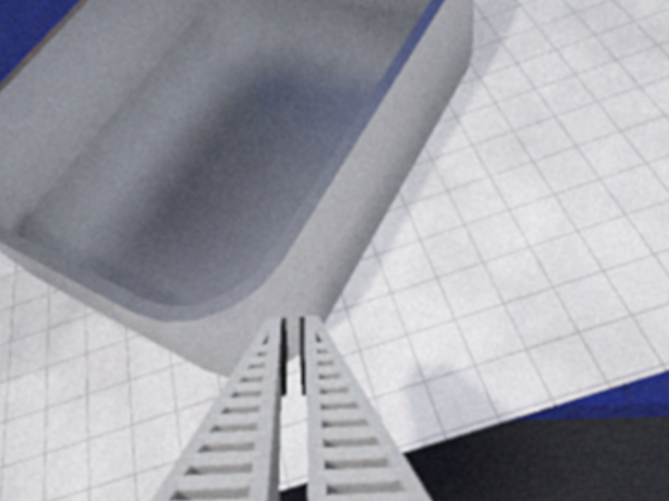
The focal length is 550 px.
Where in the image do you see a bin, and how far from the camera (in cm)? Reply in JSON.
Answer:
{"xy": [223, 116], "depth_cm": 40.2}

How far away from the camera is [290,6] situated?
0.453 metres

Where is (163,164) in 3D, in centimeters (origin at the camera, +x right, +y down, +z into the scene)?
(-12.4, -6.1, 39.0)

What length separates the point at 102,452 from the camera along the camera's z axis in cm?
29.3

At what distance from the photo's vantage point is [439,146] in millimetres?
353

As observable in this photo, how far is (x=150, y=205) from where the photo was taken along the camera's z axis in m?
0.373

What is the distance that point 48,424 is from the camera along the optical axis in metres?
0.307

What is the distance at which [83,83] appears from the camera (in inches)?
15.67

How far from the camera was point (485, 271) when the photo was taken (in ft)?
0.997

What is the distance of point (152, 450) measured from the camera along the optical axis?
0.288 meters
